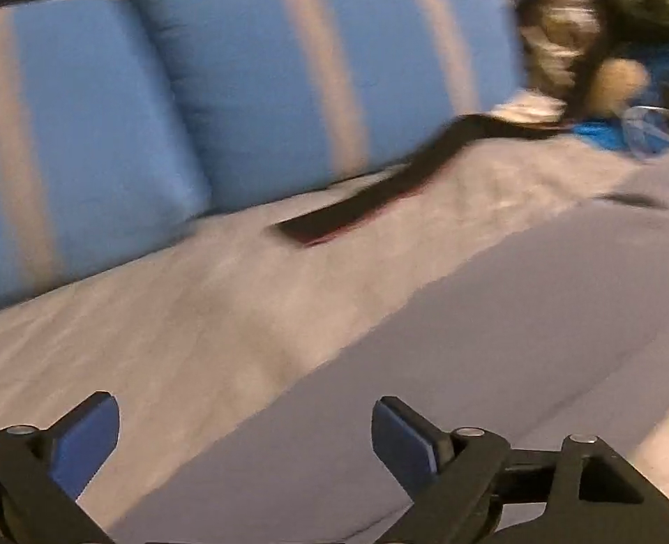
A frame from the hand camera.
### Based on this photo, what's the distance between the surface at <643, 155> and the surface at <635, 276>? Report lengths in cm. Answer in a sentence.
Measured point to point, the surface at <643, 155> and the surface at <635, 276> are 37.9 centimeters apart.

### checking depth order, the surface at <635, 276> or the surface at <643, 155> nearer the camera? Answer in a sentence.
Of the surface at <635, 276> and the surface at <643, 155>, the shallower in depth is the surface at <635, 276>.

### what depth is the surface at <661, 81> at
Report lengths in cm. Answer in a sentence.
The z-distance from the camera to the surface at <661, 81> is 68.3 centimeters.

